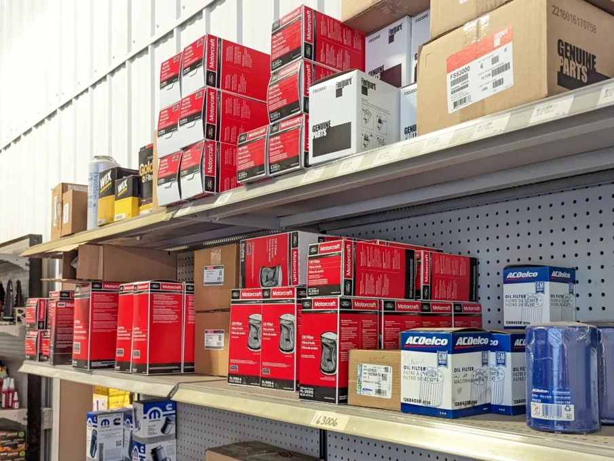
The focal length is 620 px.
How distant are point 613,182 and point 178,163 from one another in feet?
4.17

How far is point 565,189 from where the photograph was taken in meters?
1.49

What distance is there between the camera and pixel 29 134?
514 cm

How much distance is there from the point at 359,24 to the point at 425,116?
1.99 feet

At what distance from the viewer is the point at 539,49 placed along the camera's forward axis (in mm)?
1074

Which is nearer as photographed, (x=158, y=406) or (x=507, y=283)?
(x=507, y=283)

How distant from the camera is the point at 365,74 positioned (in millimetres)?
1449

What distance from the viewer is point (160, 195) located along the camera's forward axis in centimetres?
209

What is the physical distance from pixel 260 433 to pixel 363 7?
1.56 meters

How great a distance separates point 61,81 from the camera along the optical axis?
4.61m

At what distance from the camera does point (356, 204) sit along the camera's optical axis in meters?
1.94

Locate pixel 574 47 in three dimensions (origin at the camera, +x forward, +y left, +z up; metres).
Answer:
(1.11, -0.48, 0.33)

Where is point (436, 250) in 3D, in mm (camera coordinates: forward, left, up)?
(1683, -352, -53)

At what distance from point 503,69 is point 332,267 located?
1.80ft

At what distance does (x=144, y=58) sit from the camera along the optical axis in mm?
3535

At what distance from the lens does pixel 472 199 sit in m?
1.69

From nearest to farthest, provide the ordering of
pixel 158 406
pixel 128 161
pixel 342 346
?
pixel 342 346 → pixel 158 406 → pixel 128 161

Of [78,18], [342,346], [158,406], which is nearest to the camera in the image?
[342,346]

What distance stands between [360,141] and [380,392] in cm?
56

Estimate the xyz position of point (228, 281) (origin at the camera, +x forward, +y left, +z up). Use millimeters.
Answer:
(2120, 270, -174)

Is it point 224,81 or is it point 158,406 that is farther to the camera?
point 158,406

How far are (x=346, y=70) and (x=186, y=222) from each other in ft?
3.09

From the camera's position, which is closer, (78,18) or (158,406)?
(158,406)
